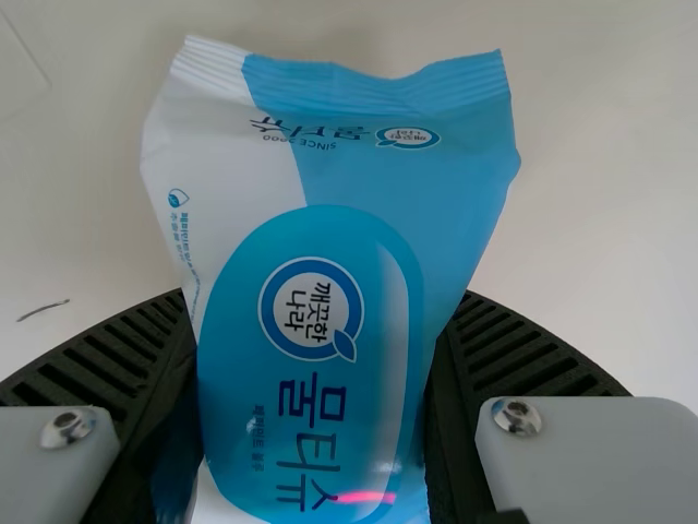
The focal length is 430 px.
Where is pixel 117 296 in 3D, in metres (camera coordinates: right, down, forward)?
(-0.090, 0.016, 0.163)

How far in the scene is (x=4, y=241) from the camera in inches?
6.29

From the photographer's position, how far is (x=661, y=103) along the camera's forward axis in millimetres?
159

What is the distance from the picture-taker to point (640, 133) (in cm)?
16.1

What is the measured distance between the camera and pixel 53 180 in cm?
15.7

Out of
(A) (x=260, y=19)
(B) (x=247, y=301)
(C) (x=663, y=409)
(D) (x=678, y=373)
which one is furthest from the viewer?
(D) (x=678, y=373)

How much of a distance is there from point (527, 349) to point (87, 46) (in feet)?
0.568

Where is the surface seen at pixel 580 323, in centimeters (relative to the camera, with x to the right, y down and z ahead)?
(9.4, 2.8, 17.1)

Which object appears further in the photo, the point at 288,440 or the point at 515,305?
the point at 515,305

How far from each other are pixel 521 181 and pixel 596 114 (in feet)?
0.122

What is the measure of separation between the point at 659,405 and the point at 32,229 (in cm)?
19.5

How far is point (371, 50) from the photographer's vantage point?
0.504ft

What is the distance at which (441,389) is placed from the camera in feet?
0.273

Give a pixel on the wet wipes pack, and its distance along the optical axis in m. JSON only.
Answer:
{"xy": [311, 350], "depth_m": 0.087}

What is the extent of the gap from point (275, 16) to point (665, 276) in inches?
7.13

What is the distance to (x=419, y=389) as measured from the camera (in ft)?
0.296

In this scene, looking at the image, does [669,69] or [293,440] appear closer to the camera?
[293,440]

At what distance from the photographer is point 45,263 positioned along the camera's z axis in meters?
0.161
